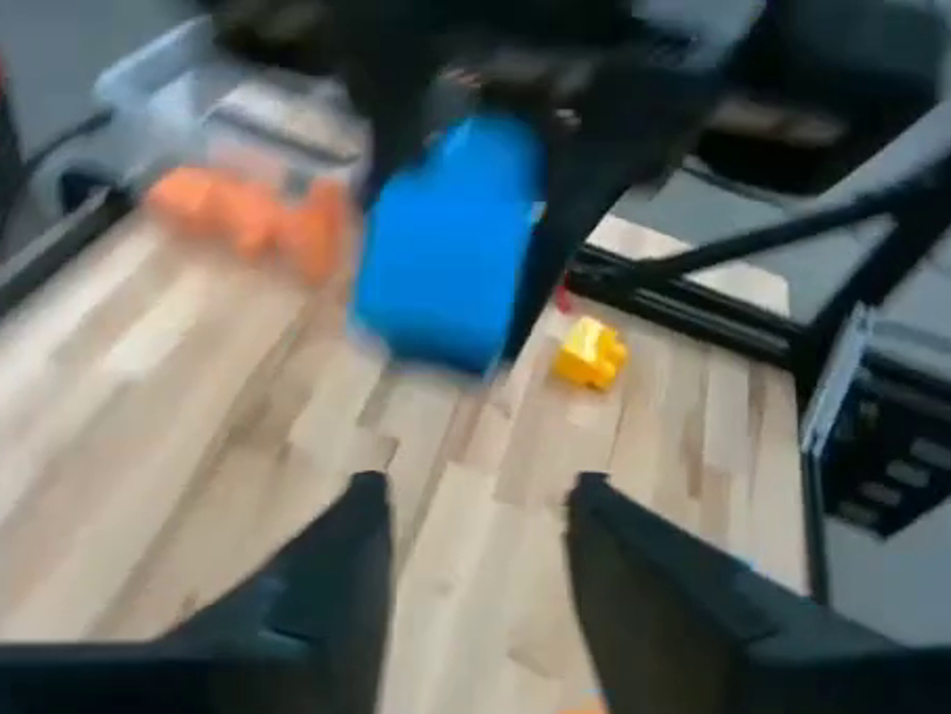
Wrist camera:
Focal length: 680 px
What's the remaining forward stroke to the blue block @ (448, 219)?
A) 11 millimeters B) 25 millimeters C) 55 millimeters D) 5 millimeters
C) 55 millimeters

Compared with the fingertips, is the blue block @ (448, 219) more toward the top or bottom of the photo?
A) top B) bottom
A) top

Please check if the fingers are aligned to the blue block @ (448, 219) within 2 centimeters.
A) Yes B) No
B) No

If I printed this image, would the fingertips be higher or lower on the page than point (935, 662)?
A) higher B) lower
A) higher

